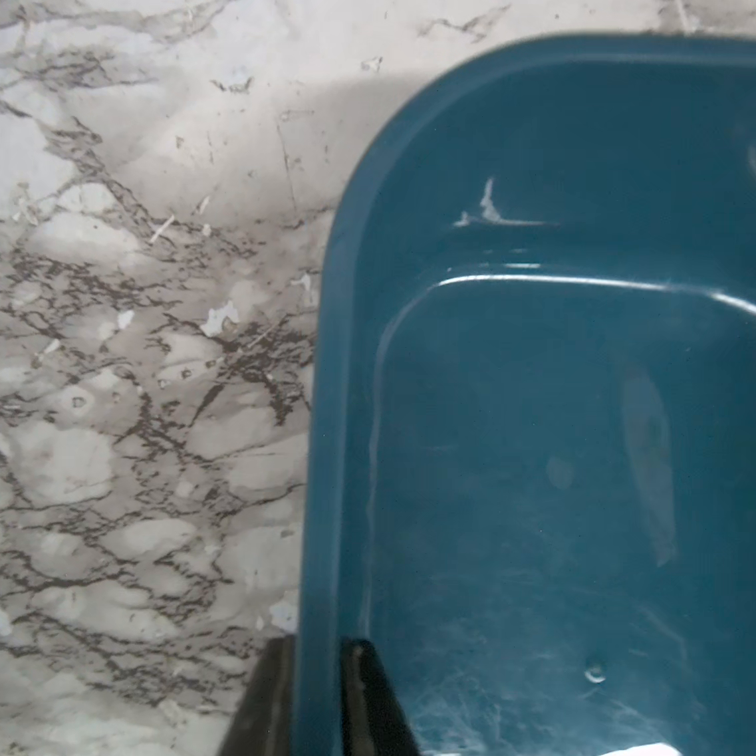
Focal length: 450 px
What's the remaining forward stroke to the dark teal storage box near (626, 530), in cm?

approx. 3.6cm

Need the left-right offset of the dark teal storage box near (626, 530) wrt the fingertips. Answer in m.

0.088m to the right

